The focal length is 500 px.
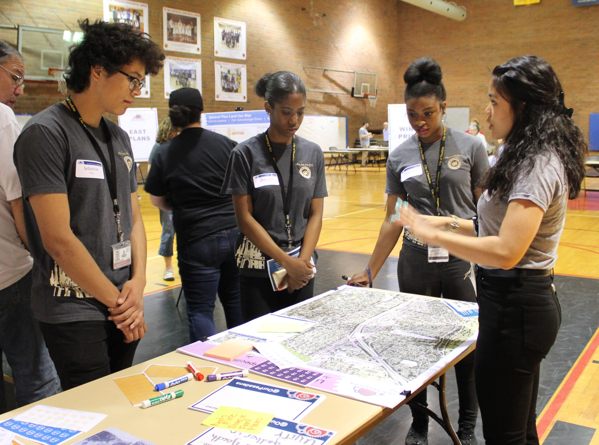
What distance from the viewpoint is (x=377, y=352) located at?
1.41m

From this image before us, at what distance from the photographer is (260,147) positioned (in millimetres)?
2062

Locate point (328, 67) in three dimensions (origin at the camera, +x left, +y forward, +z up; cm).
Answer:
(-91, 1583, 491)

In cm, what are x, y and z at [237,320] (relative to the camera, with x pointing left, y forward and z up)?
(32, 261, -51)

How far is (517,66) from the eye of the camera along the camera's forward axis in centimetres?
130

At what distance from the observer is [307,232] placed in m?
2.12

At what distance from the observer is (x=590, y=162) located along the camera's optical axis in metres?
10.4

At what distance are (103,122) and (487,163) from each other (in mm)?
1485

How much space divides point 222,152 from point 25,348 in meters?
1.20

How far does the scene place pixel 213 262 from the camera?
7.91 ft

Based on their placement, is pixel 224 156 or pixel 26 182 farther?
pixel 224 156

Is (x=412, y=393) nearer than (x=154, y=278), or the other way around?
(x=412, y=393)

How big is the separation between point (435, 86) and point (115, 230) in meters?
1.36

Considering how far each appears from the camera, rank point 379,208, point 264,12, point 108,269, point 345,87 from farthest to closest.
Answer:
point 345,87
point 264,12
point 379,208
point 108,269

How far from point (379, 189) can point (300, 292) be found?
9266 mm

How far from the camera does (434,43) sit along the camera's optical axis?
56.3 feet

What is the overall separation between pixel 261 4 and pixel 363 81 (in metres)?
5.03

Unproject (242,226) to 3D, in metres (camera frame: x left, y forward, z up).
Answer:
(0.23, 2.04, -0.01)

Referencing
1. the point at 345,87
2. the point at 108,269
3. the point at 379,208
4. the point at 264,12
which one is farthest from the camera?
the point at 345,87

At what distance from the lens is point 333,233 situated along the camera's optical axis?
6754 mm

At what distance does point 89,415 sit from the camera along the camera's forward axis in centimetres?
110

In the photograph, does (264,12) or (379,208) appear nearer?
(379,208)

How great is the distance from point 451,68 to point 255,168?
1651 cm
